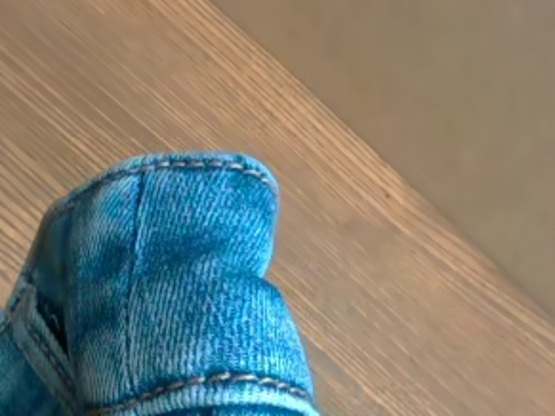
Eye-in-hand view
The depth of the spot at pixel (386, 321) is 381 mm.
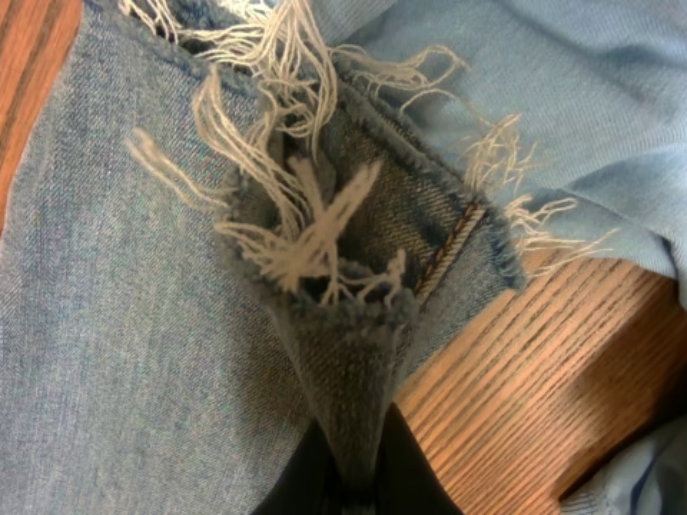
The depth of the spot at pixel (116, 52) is 127 mm.
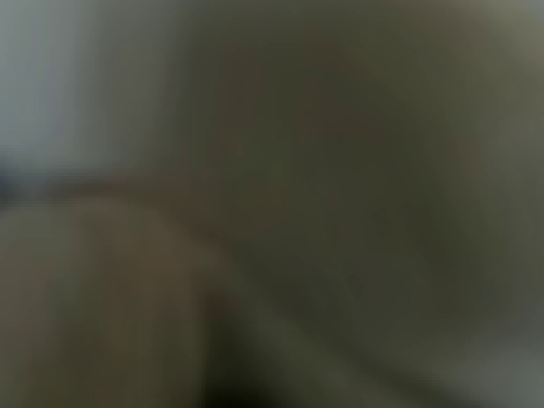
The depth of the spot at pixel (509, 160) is 113 mm.
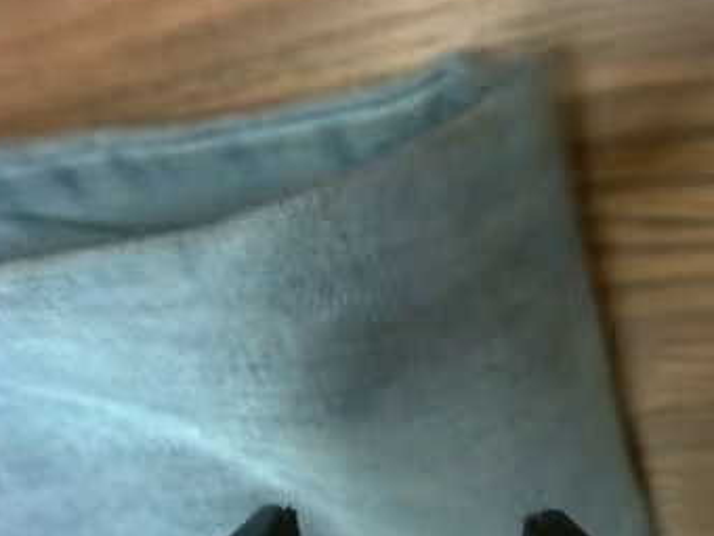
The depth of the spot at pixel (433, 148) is 138 mm.
